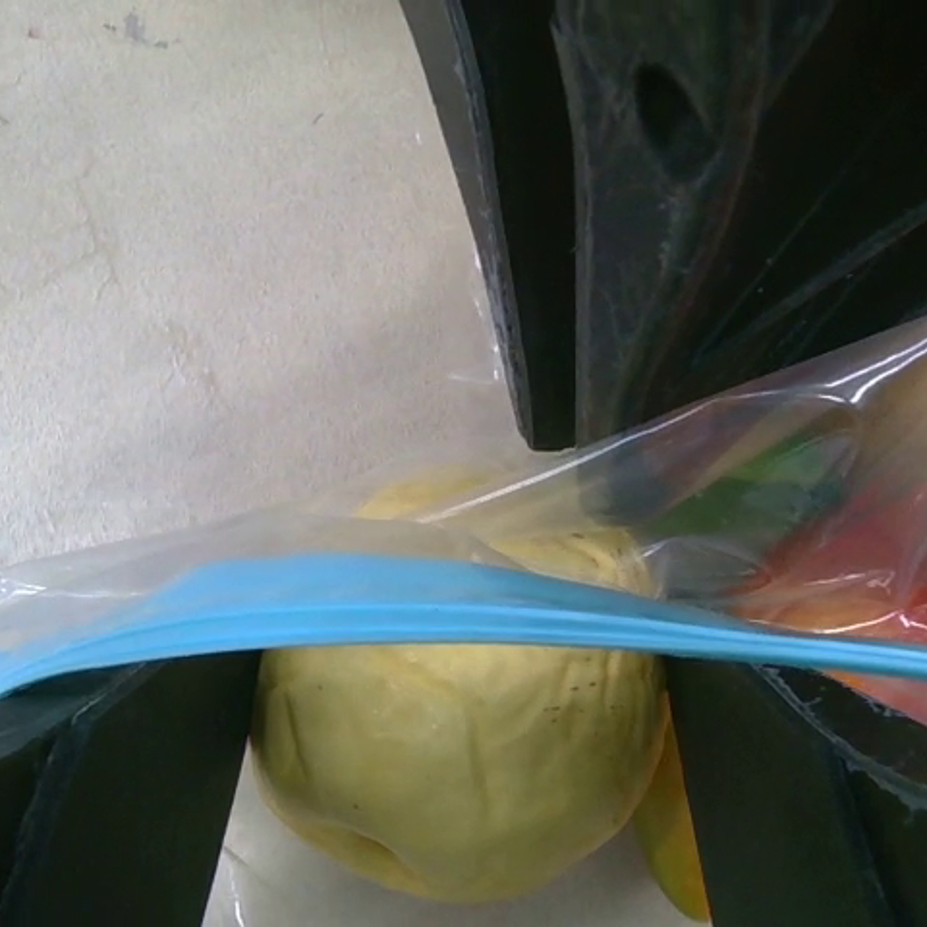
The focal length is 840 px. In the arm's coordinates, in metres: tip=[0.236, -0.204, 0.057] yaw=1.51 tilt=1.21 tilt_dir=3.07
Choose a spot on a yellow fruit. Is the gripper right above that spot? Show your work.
Yellow fruit: pixel (458, 775)
Where the gripper would land: (464, 647)
Gap right in the picture ~ 0.000 m
Gap up in the picture ~ -0.029 m
Picture right, in the arm's axes = (cos(yaw), sin(yaw)) = (cos(1.51), sin(1.51)) = (0.061, 0.998)
Picture up, in the arm's axes = (-sin(yaw), cos(yaw)) = (-0.998, 0.061)
Move = gap right * picture right + gap up * picture up = 0.000 * (0.061, 0.998) + (-0.029) * (-0.998, 0.061) = (0.029, -0.002) m
New position = tip + move = (0.236, -0.204) + (0.029, -0.002) = (0.265, -0.206) m
Length of the move = sqrt(0.029**2 + (-0.002)**2) = 0.029 m
Lined up (within 0.02 m)? 0.029 >= 0.02, so no
